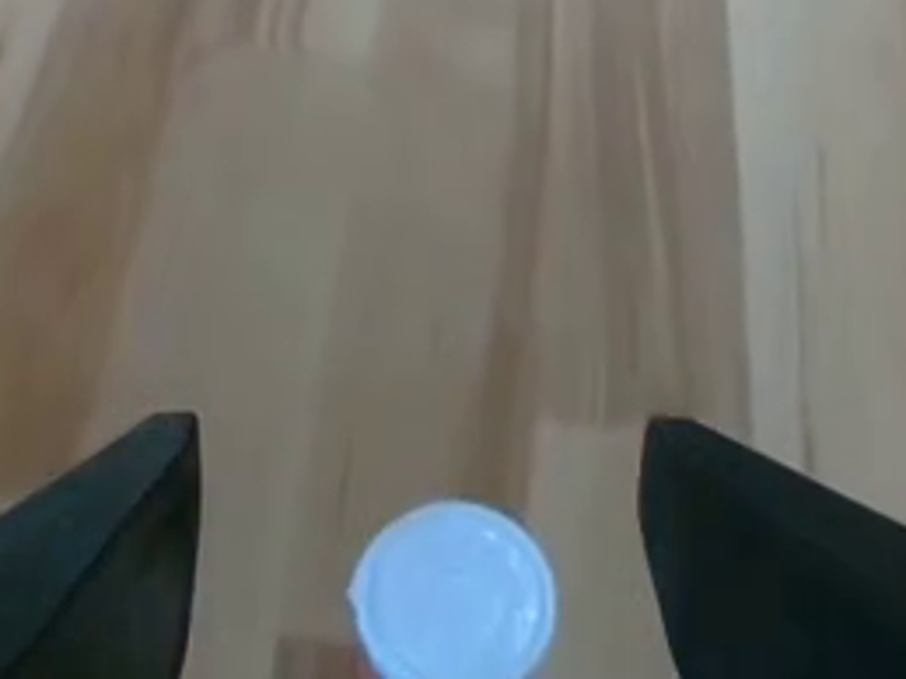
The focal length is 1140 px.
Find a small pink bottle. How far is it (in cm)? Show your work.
Position in the image: (446, 624)
Edge pixels: (358, 628), (554, 628)
Apparent size = 554 − 358 = 196 px
True size ≈ 2.5 cm
Distance = focal length × true size / apparent size = 1140 × 2.5 / 196 = 14.5 cm
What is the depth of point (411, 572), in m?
0.150
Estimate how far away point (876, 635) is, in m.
0.069
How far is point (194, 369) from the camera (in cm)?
23.0
